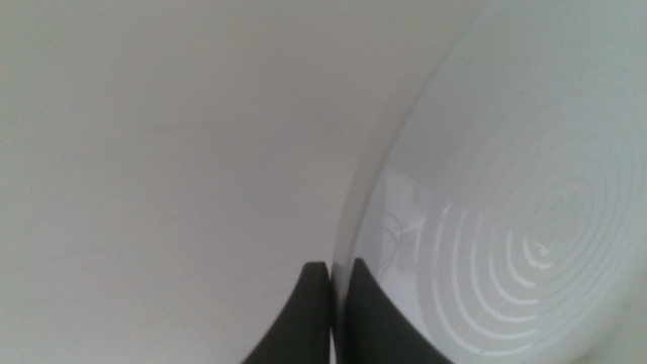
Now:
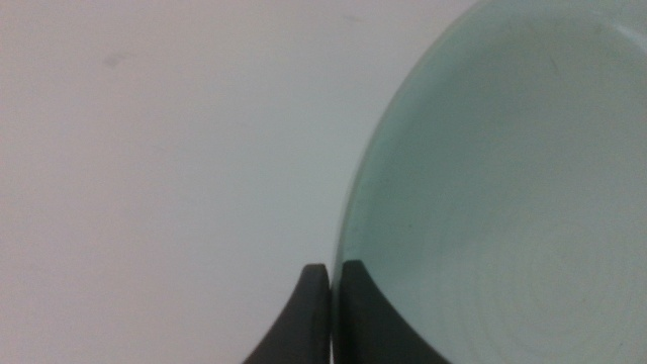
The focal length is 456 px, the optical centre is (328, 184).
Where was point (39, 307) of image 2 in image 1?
out of view
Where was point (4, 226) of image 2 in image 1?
out of view
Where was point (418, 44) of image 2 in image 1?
out of view
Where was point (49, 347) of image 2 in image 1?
out of view
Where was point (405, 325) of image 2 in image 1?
on the gripper
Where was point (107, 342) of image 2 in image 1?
[5, 96]
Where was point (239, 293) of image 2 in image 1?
[191, 14]
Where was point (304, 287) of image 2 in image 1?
on the gripper
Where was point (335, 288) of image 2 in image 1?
on the gripper
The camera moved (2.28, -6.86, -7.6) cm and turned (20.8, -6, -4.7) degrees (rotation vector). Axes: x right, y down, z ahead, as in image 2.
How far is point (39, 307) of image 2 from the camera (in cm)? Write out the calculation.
Same point in image 1: out of view, so can't triangulate
Estimated depth ≈ 26.9 cm
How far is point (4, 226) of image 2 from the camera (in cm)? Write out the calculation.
Same point in image 1: out of view, so can't triangulate
Estimated depth ≈ 27.2 cm
